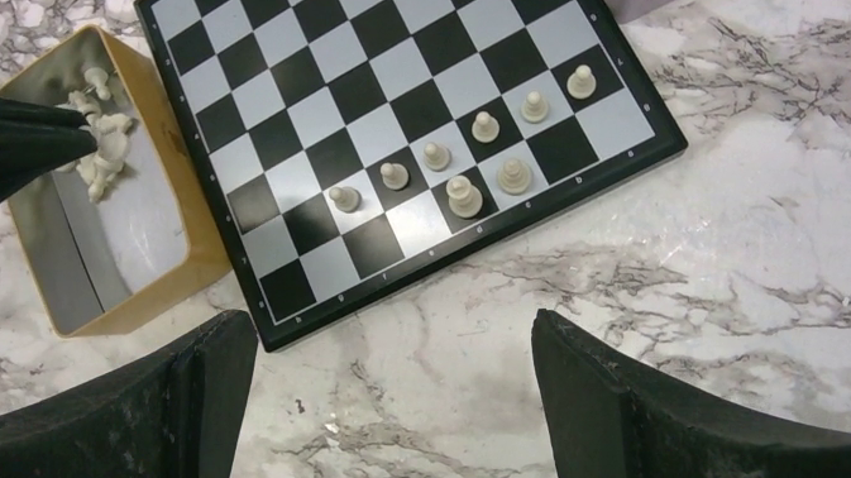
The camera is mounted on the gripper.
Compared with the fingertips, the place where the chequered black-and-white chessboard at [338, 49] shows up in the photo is higher.
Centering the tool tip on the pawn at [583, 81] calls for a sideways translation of 4.0 in to the right.
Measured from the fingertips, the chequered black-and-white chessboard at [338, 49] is 10.3 in away.
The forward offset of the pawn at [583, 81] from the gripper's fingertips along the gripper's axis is 7.4 in.
